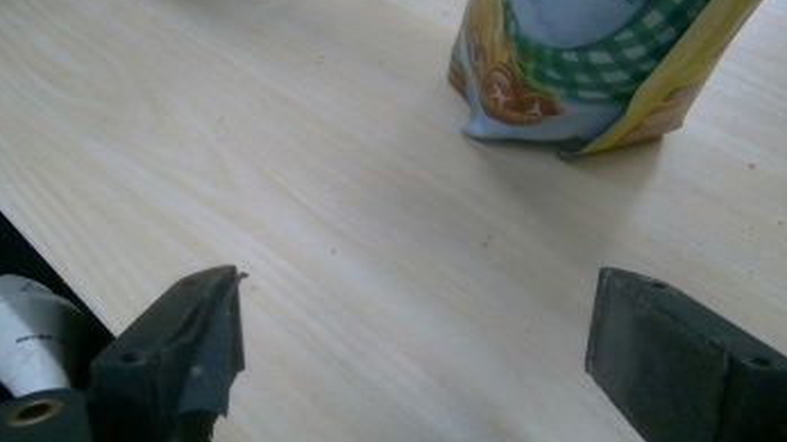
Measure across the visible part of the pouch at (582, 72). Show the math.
Real span ≈ 9.2 cm
Opposite edges: (450, 72), (711, 72)
Apparent span = 711 - 450 = 261 px
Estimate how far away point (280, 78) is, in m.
0.21
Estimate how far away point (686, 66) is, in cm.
12.6
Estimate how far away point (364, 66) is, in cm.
21.5
